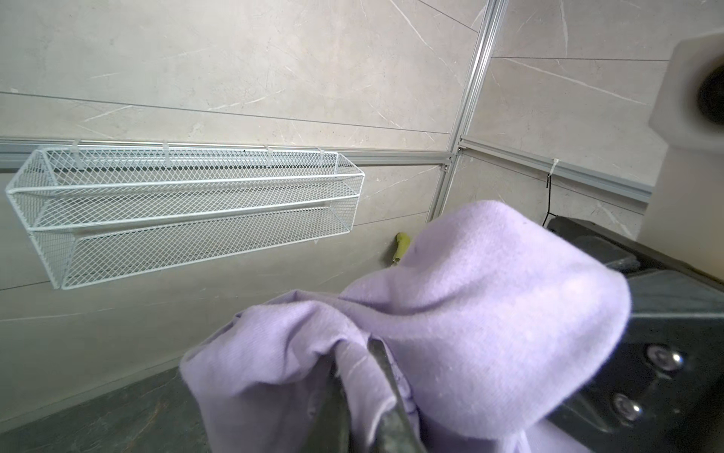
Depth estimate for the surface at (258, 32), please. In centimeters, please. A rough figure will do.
Roughly 41 centimeters from the viewpoint.

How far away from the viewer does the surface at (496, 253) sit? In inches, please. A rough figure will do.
The depth is 3 inches.

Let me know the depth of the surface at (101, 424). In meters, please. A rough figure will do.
The surface at (101, 424) sits about 0.43 meters away.

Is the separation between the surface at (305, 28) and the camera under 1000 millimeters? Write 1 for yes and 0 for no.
1

